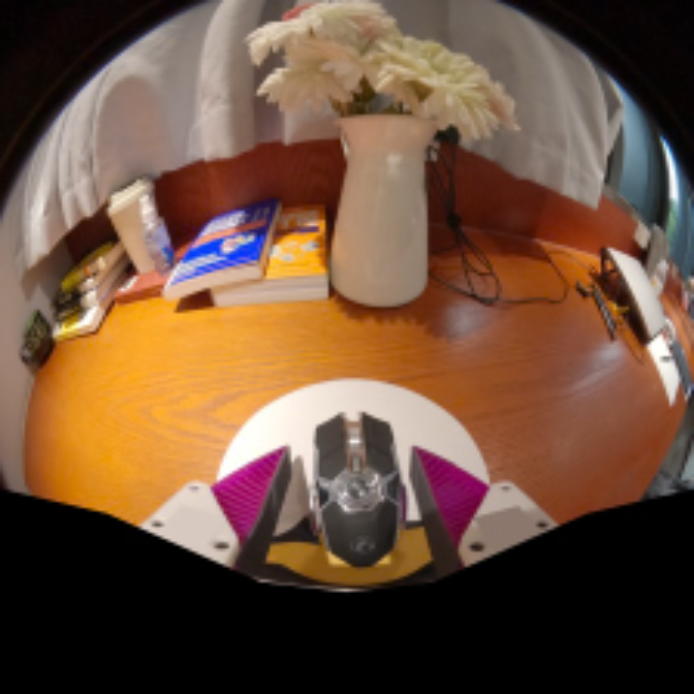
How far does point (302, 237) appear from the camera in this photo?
1.186ft

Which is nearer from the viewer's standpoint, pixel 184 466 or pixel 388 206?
pixel 184 466

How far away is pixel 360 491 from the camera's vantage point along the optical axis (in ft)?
0.509

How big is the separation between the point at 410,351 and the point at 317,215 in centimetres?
27.6

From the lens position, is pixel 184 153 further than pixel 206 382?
Yes

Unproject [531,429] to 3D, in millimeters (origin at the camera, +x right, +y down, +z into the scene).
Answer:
(186, 84, 218)

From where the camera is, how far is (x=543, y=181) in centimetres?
26.0

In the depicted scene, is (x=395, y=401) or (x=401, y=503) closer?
(x=401, y=503)

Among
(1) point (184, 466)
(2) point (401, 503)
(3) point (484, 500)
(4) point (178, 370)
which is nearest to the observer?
(3) point (484, 500)

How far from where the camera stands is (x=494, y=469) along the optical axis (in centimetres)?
19.8

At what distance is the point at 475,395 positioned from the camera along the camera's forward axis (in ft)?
0.811

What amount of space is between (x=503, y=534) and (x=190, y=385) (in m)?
0.294

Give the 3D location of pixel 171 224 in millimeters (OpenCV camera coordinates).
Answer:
(-350, -242, 413)

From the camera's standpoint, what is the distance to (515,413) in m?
0.231

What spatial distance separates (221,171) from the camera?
14.20 inches

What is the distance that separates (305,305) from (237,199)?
272mm

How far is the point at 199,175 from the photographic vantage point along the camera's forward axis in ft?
1.161

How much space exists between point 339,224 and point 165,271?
284 mm

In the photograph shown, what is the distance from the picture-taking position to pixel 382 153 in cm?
19.9

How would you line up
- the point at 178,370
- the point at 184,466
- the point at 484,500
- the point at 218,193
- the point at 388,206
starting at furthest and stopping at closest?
the point at 218,193, the point at 178,370, the point at 388,206, the point at 184,466, the point at 484,500

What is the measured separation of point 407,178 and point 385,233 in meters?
0.065

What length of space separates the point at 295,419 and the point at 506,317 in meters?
0.292

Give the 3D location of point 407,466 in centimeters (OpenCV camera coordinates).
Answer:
(4.9, 9.8, 20.3)
